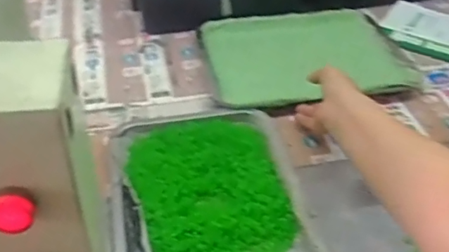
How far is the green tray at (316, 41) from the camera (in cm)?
79.4
